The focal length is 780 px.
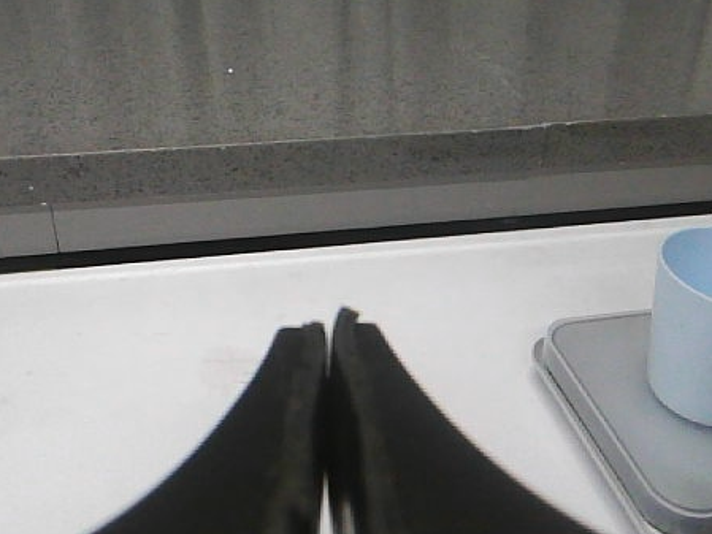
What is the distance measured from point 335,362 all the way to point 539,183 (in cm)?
54.9

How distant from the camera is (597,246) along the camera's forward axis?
63.1 cm

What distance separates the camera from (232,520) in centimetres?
6.9

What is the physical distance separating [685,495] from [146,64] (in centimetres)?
54.3

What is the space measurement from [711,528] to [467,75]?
42.2 centimetres

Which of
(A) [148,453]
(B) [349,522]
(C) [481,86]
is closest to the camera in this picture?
(B) [349,522]

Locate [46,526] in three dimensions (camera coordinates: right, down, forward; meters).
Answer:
(-0.154, 0.129, 0.398)

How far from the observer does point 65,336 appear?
1.701ft

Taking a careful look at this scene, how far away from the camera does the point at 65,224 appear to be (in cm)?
56.8

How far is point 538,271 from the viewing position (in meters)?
0.598

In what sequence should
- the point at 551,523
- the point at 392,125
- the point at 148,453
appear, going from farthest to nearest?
1. the point at 392,125
2. the point at 148,453
3. the point at 551,523

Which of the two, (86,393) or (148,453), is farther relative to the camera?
(86,393)

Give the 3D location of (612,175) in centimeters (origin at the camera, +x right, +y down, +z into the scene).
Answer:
(21.1, -7.6, 64.5)

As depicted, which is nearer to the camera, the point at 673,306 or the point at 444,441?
the point at 444,441

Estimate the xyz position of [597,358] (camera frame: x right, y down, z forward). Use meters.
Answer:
(0.137, 0.052, 0.458)

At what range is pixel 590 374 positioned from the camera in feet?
1.469

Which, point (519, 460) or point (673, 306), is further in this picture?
point (519, 460)

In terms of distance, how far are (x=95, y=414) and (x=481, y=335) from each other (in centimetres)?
25.0

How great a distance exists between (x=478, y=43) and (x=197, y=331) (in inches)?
16.34

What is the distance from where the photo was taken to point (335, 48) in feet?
2.415

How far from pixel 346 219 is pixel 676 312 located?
0.286m

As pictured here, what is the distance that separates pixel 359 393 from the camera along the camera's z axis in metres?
0.098

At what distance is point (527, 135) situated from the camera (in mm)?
590
